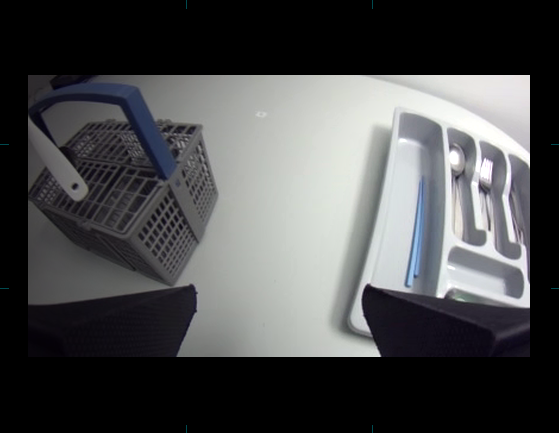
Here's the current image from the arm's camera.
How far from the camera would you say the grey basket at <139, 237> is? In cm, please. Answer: 21.2
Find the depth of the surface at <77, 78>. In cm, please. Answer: 74.3
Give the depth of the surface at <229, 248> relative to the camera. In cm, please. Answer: 32.1
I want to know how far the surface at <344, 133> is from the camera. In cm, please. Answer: 44.1
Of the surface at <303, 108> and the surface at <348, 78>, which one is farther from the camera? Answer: surface at <348, 78>
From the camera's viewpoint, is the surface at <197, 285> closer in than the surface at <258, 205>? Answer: yes
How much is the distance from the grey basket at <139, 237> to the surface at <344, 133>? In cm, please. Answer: 36.4
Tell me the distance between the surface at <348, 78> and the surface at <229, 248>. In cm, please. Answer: 49.4
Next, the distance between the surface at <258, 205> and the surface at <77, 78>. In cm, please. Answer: 101.2
